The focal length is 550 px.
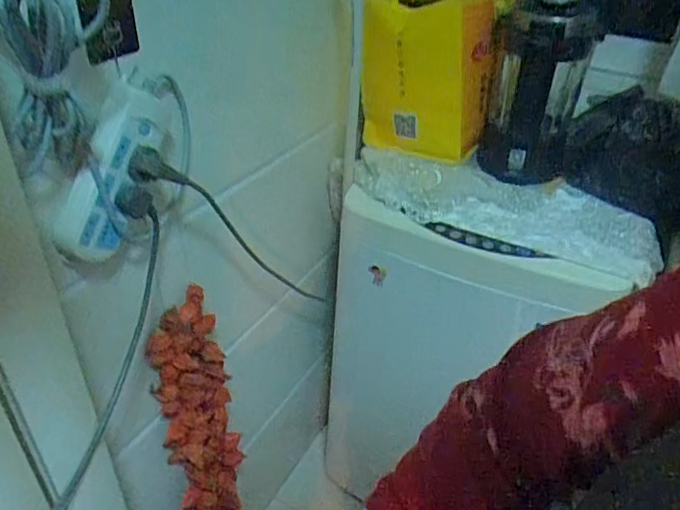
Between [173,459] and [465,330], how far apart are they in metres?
0.538

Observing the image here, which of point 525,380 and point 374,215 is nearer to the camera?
point 525,380

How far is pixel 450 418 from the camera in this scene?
1.204 ft

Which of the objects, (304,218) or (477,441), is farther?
(304,218)

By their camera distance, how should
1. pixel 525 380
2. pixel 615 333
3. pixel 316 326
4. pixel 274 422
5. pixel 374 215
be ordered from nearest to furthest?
pixel 615 333
pixel 525 380
pixel 374 215
pixel 316 326
pixel 274 422

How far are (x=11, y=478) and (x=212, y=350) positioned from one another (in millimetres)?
332

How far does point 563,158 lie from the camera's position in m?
1.014

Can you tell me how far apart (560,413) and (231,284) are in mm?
783

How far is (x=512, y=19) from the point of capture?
74.8 cm

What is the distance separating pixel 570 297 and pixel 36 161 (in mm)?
726

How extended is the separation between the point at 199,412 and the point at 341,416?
383mm

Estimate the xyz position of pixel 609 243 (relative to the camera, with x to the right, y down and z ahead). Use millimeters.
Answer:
(420, -17, 861)

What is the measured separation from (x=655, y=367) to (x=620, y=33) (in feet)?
3.278

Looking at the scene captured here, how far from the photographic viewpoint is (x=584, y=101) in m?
1.002

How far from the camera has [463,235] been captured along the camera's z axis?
0.873 m

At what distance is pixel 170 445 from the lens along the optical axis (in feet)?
2.837

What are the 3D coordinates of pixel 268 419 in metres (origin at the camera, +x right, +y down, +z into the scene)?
(-0.175, 0.401, 1.344)

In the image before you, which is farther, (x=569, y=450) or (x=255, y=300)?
(x=255, y=300)

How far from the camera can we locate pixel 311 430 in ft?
4.619

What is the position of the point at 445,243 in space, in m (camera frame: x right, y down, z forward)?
(0.167, -0.017, 0.872)

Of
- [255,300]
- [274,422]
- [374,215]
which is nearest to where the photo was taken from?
[374,215]

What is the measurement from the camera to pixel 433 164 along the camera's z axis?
100.4cm

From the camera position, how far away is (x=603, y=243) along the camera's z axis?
86.1 centimetres
